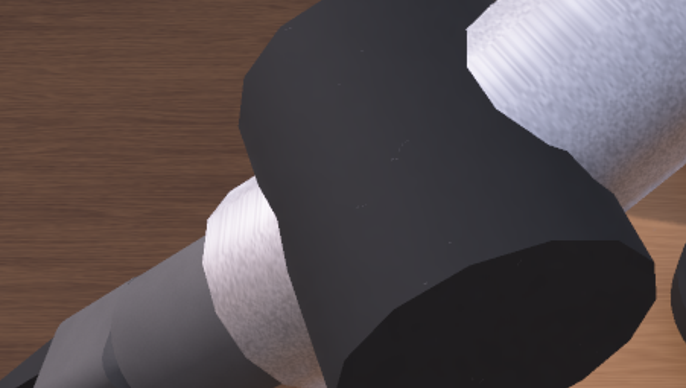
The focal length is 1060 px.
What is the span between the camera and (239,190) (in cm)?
37.3

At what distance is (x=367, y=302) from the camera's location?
28.5 cm

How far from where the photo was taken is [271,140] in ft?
1.101

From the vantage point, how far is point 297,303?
13.26 inches

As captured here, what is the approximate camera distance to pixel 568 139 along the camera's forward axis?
0.997ft

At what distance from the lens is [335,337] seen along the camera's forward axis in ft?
0.964

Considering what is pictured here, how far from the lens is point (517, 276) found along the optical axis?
11.13 inches
